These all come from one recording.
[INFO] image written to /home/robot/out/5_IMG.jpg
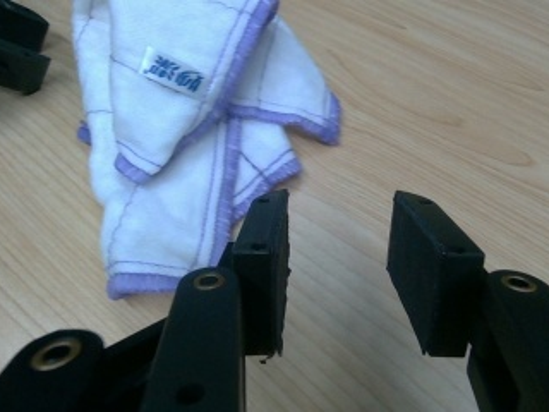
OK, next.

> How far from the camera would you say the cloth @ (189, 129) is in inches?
Around 6.7 inches.
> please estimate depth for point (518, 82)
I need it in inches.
Around 8.8 inches.
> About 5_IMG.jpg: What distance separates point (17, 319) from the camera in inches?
Its depth is about 6.0 inches.
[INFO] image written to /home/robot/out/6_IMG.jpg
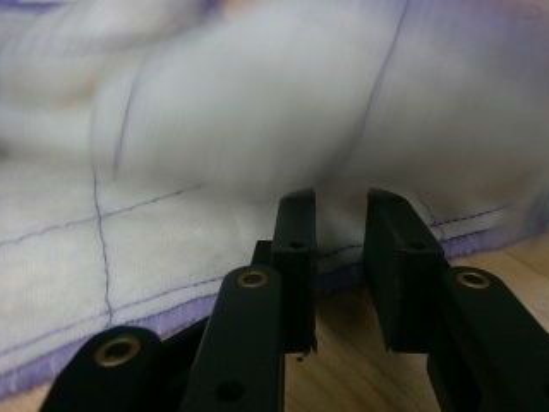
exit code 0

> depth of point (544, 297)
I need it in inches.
3.9 inches from the camera.
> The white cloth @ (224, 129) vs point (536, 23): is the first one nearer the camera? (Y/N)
Y
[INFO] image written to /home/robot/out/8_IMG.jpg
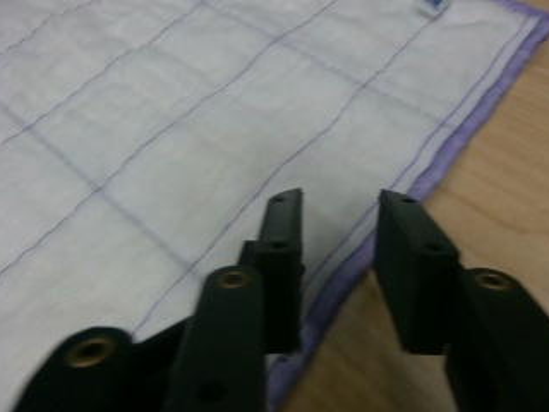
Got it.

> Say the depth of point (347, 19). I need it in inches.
Looks like 6.9 inches.
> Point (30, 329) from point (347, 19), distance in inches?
Around 6.8 inches.
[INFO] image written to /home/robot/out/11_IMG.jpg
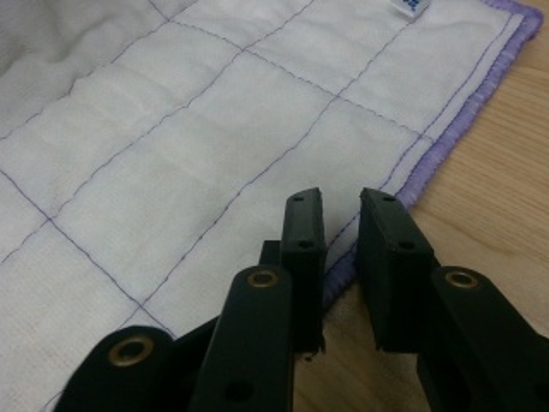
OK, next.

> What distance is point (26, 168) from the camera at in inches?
About 5.5 inches from the camera.
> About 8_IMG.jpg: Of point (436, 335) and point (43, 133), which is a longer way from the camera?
Point (43, 133), it's more distant.
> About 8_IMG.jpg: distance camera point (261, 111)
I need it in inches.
Somewhere near 5.8 inches.
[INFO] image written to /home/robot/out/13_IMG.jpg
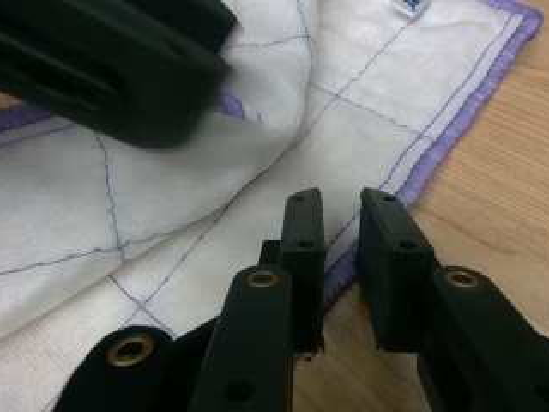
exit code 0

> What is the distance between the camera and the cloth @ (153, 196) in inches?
Approximately 4.6 inches.
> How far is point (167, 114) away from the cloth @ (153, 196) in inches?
Around 1.9 inches, point to point.
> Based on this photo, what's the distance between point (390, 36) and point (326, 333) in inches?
5.0 inches
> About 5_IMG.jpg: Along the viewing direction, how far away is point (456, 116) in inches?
Depth: 8.2 inches.
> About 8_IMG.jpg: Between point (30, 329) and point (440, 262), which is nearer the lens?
Going with point (440, 262).
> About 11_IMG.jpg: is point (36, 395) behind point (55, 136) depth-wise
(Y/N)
N
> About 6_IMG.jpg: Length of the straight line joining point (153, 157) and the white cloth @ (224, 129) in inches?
approx 0.9 inches
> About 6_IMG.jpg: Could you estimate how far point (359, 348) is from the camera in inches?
Approximately 3.9 inches.
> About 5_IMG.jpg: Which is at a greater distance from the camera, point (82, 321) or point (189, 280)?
Point (82, 321) is further away.
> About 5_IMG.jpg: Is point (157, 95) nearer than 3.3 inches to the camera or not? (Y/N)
N
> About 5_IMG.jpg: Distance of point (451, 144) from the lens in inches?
7.7 inches, roughly.
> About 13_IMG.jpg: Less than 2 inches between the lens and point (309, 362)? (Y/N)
N
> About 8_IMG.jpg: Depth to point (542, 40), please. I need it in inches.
That's 6.1 inches.
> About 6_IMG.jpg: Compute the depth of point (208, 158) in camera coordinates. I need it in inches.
4.3 inches from the camera.
